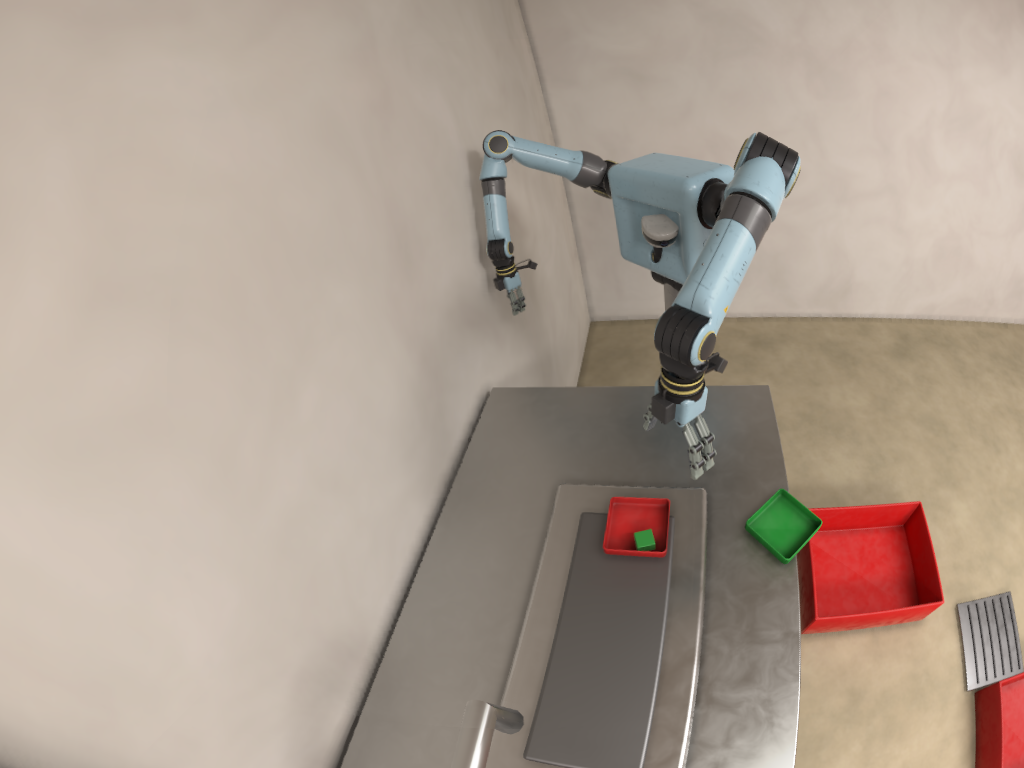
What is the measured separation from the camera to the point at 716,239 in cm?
51.3

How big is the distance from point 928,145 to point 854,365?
58.95 inches

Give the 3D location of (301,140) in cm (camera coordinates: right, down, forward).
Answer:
(-36.7, -42.5, 62.3)

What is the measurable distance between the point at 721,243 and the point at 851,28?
7.877ft

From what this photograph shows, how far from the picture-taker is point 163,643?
0.372 meters

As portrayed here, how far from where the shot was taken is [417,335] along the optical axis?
1006 millimetres

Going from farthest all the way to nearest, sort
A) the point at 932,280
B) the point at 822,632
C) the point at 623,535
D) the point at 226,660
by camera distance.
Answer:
the point at 932,280, the point at 822,632, the point at 623,535, the point at 226,660

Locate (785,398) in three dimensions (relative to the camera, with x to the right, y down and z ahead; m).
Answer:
(1.521, 0.081, 2.115)

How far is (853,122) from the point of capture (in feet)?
5.309

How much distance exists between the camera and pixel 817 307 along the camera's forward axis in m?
2.474

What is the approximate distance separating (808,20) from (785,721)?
2.825 metres

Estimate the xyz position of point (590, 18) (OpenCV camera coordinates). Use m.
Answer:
(0.413, -1.922, 1.722)

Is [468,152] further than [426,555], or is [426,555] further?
[468,152]

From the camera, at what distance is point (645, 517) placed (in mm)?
871

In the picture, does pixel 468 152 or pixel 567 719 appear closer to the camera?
pixel 567 719

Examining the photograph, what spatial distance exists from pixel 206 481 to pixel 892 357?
3260 mm

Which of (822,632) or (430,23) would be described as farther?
(822,632)

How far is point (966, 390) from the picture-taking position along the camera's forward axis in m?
1.665

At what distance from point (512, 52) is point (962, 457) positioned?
307.6cm

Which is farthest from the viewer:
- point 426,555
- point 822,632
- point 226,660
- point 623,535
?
point 822,632

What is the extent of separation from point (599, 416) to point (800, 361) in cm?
190.2

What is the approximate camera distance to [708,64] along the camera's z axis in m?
1.724

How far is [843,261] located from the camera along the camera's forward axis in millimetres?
2195
